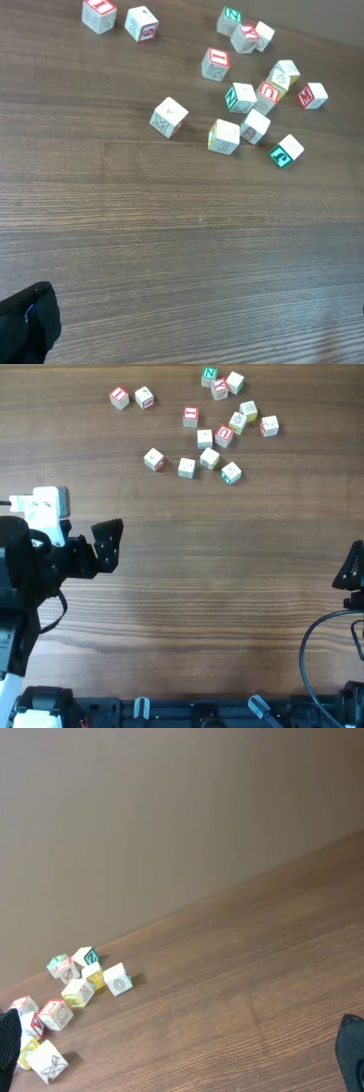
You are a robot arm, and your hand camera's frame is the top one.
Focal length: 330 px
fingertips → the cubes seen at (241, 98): 36.8 centimeters
